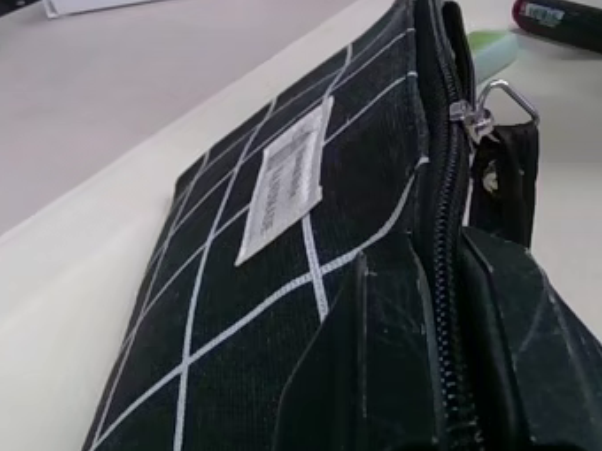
is pixel (477, 133) more distant from the lens than pixel (112, 160)
A. No
B. Yes
A
how much further back is pixel (153, 321) compared to pixel (509, 351)
A. 12.8 centimeters
B. 8.7 centimeters
A
Guess how far pixel (478, 271) is from the lens.
A. 7.8 centimeters
B. 13.6 centimeters
A
For this photo, is pixel (16, 336) or pixel (586, 342) closer to the camera?
A. pixel (16, 336)
B. pixel (586, 342)
B
